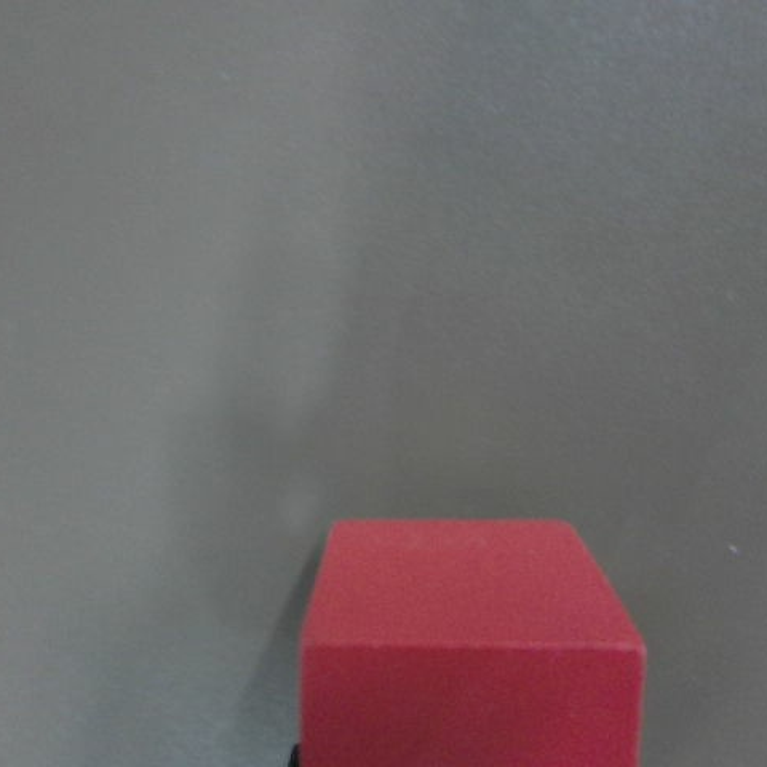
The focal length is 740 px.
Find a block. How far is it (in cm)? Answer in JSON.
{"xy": [467, 643], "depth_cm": 10.7}
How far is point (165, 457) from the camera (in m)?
0.174
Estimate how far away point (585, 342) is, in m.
0.164
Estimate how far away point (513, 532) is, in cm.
14.8
